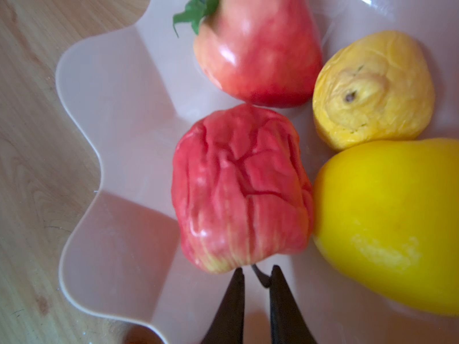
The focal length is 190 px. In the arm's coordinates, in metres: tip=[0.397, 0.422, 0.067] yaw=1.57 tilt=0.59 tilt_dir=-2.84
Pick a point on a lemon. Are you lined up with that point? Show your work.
Lemon: at (373, 91)
Where the gripper would land: (267, 258)
Error right in the image ≈ 0.047 m
Error up in the image ≈ 0.076 m
Image right, in the arm's axes = (cos(yaw), sin(yaw)) = (cos(1.57), sin(1.57)) = (0.001, 1.000)
Image up, in the arm's axes = (-sin(yaw), cos(yaw)) = (-1.000, 0.001)
Move = error right × image right + error up × image up = 0.047 × (0.001, 1.000) + 0.076 × (-1.000, 0.001) = (-0.076, 0.047) m
Target = tip + move = (0.397, 0.422) + (-0.076, 0.047) = (0.321, 0.469) m
Distance to move = √((-0.076)² + 0.047²) = 0.089 m
Lined up (within 0.02 m)? 0.089 ≥ 0.02, so no
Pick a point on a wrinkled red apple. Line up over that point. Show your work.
Wrinkled red apple: at (241, 187)
Where the gripper would land: (267, 258)
Error right in the image ≈ -0.001 m
Error up in the image ≈ 0.041 m
Image right, in the arm's axes = (cos(yaw), sin(yaw)) = (cos(1.57), sin(1.57)) = (0.001, 1.000)
Image up, in the arm's axes = (-sin(yaw), cos(yaw)) = (-1.000, 0.001)
Move = error right × image right + error up × image up = -0.001 × (0.001, 1.000) + 0.041 × (-1.000, 0.001) = (-0.041, -0.001) m
Target = tip + move = (0.397, 0.422) + (-0.041, -0.001) = (0.356, 0.421) m
Distance to move = √((-0.041)² + (-0.001)²) = 0.041 m
Lined up before moving (within 0.02 m)? 0.041 ≥ 0.02, so no
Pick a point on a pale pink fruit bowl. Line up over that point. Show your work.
Pale pink fruit bowl: at (136, 91)
Where the gripper would land: (267, 258)
Error right in the image ≈ -0.078 m
Error up in the image ≈ 0.095 m
Image right, in the arm's axes = (cos(yaw), sin(yaw)) = (cos(1.57), sin(1.57)) = (0.001, 1.000)
Image up, in the arm's axes = (-sin(yaw), cos(yaw)) = (-1.000, 0.001)
Move = error right × image right + error up × image up = -0.078 × (0.001, 1.000) + 0.095 × (-1.000, 0.001) = (-0.095, -0.078) m
Target = tip + move = (0.397, 0.422) + (-0.095, -0.078) = (0.302, 0.344) m
Distance to move = √((-0.095)² + (-0.078)²) = 0.123 m
Lined up before moving (within 0.02 m)? 0.123 ≥ 0.02, so no
